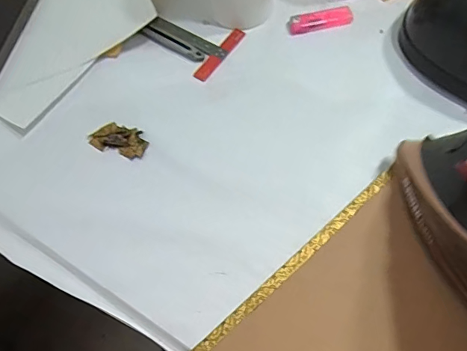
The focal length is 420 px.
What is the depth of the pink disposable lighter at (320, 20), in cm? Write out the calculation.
Endpoints: (287, 27), (352, 14)
True size ≈ 7.9 cm
Apparent size = sqrt((352 - 287)^2 + (27 - 14)^2) = 66 px
Distance from the camera = focal length * true size / apparent size = 420 * 7.9 / 66 = 50.3 cm
